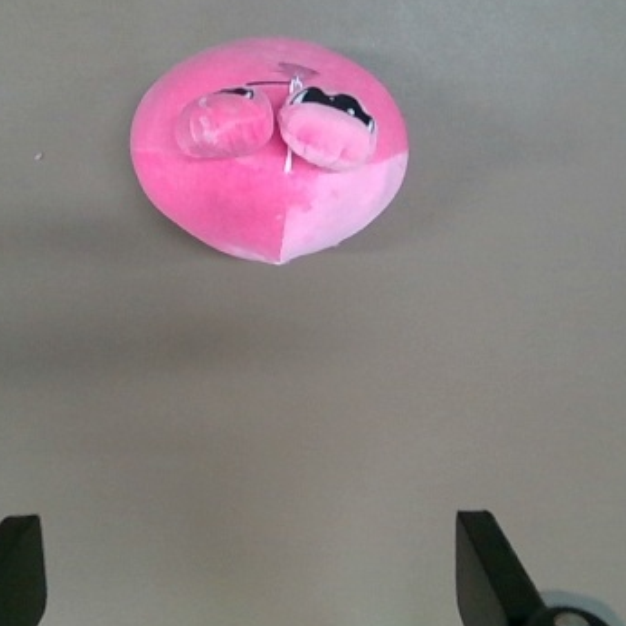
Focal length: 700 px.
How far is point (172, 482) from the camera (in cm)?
63.1
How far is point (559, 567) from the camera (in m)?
0.64
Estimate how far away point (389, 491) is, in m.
0.63
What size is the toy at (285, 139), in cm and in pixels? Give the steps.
True size: about 17.3 cm
Edges: (155, 205), (385, 90)
Apparent size = sqrt((385 - 155)^2 + (205 - 90)^2) = 257 px
